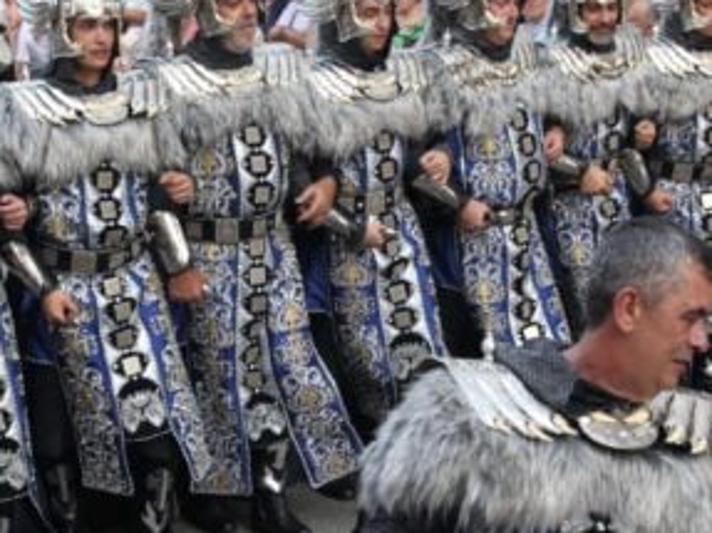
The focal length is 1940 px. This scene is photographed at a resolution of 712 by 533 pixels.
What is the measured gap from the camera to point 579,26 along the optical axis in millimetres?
7523

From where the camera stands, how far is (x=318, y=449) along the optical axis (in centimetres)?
693

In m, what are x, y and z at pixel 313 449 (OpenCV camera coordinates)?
(-0.15, 0.66, 6.93)

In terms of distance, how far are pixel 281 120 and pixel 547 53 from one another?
1259 millimetres

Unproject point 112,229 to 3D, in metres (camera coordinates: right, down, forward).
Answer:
(-0.80, -0.12, 6.37)

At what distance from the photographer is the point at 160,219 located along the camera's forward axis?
21.3 feet

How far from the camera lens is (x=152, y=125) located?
643cm

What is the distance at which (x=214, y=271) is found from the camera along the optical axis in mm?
6706

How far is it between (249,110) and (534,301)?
1385 millimetres

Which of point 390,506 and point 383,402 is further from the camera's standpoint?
point 383,402

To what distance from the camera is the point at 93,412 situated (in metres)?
6.43

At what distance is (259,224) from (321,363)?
57 cm

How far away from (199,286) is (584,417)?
10.5 feet

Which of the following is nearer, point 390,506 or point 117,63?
point 390,506

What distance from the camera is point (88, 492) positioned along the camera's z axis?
6.95 m

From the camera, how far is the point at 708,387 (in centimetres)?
795

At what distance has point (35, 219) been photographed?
20.7ft

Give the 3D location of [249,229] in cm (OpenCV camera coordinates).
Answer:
(-37, -13, 673)

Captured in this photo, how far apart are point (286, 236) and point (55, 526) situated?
1293 millimetres

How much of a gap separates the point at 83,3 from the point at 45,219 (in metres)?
0.72

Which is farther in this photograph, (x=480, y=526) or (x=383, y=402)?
(x=383, y=402)
